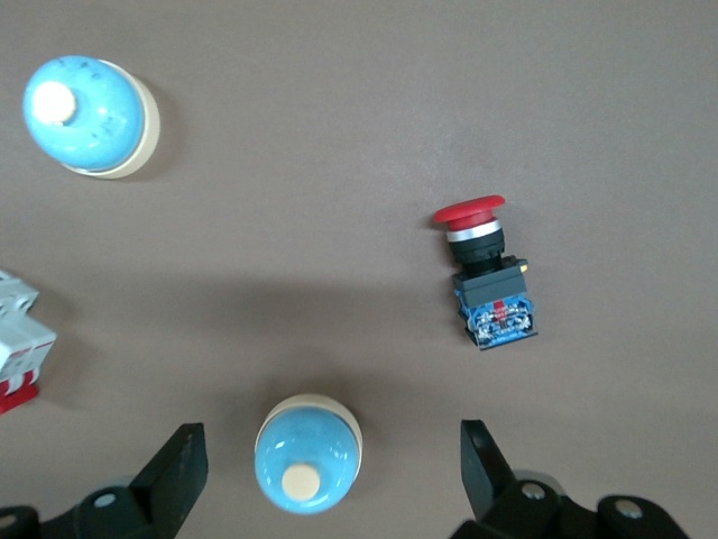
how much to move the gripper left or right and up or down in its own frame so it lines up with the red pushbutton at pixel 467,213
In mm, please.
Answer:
Aligning the claw with the red pushbutton at pixel 467,213 in the tool frame takes 64 mm to the right and 82 mm up.
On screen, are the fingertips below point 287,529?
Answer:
No.
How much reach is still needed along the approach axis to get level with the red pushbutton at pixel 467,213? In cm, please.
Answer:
6.2 cm from the fingertips.
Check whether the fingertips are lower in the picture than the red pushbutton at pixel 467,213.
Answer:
Yes.
